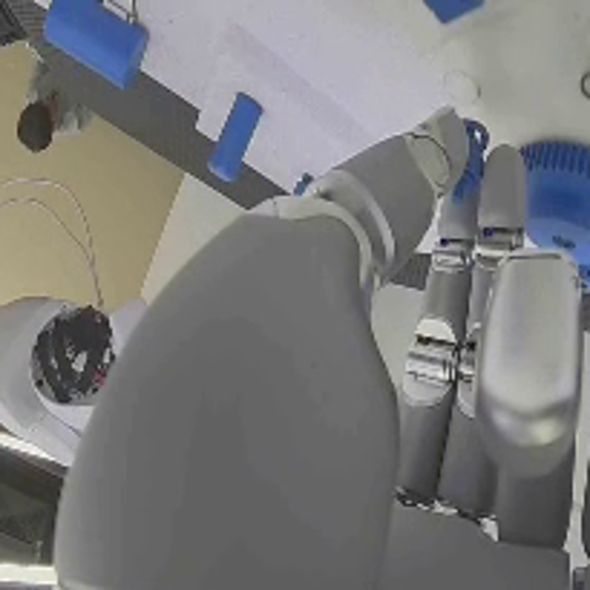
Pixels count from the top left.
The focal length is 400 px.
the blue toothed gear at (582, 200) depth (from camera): 11 centimetres.
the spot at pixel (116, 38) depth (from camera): 20 centimetres.
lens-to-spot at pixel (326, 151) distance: 21 centimetres.
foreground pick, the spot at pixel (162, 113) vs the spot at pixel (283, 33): The spot at pixel (283, 33).
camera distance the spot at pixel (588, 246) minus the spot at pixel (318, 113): -6 centimetres.
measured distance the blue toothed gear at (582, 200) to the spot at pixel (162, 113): 41 centimetres.
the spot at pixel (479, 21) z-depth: 9 centimetres.
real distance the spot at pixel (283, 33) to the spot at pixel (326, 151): 7 centimetres.
